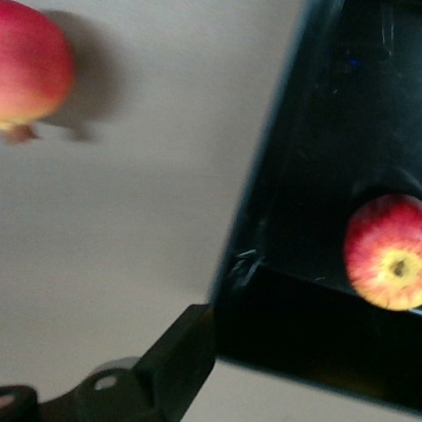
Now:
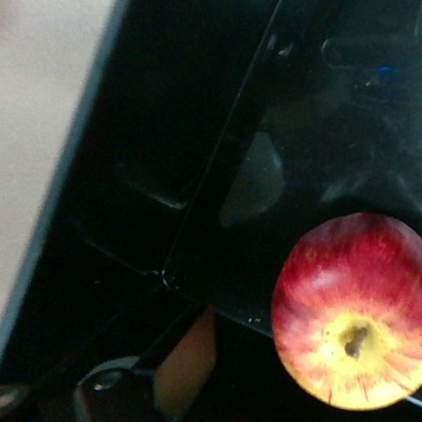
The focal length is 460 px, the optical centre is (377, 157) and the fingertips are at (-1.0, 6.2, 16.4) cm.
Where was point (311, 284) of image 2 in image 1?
[370, 236]
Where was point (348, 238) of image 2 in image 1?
[386, 208]
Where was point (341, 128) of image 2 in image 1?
[366, 142]
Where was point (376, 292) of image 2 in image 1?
[408, 235]
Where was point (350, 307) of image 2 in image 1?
[395, 247]
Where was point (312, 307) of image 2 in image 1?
[372, 250]
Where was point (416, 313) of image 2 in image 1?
out of view
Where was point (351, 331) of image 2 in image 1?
[395, 262]
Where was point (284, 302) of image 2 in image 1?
[354, 250]
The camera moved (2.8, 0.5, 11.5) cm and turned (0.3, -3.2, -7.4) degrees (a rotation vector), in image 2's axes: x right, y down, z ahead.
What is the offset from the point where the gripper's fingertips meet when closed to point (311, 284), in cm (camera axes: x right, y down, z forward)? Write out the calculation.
Match in image 1: (370, 236)
Lens distortion: small
With the camera's turn undone = (370, 236) rotated by (-0.3, 3.2, 7.4) degrees = (385, 239)
Disparity in x = 385 - 311 = 74 px
Pixels from centre = 385 - 377 = 8 px
Depth = (focal length * move right - pixels from centre * move ahead) / disparity = (460 * 2.8 - 8 * 11.5) / 74 = (1288 - 92) / 74 = 1196 / 74 = 16.2 cm
Right of the camera = (x - centre x) * depth / focal length = (311 - 377) * 16.2 / 460 = -2.3 cm
Down from the camera = (y - centre y) * depth / focal length = (284 - 157) * 16.2 / 460 = 4.5 cm
From the fingertips = (right, down, depth) - fingertips = (-2.3, 4.5, 16.2) - (-1.0, 6.2, 16.4) = (-1.3, -1.7, -0.2) cm
If I closed now, would that point be between the fingertips? maybe
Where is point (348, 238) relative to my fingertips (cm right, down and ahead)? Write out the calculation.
Match in image 1: (386, 208)
Lens distortion: small
With the camera's turn undone = (386, 208) rotated by (-0.3, 3.2, 7.4) degrees = (405, 213)
Disparity in x = 405 - 348 = 57 px
Pixels from centre = 405 - 377 = 28 px
Depth = (focal length * move right - pixels from centre * move ahead) / disparity = (460 * 2.8 - 28 * 11.5) / 57 = (1288 - 322) / 57 = 966 / 57 = 16.9 cm
Right of the camera = (x - centre x) * depth / focal length = (348 - 377) * 16.9 / 460 = -1.1 cm
Down from the camera = (y - centre y) * depth / focal length = (238 - 157) * 16.9 / 460 = 3.0 cm
From the fingertips = (right, down, depth) - fingertips = (-1.1, 3.0, 16.9) - (-1.0, 6.2, 16.4) = (-0.1, -3.2, 0.5) cm
If I closed now, would that point be between the fingertips? no
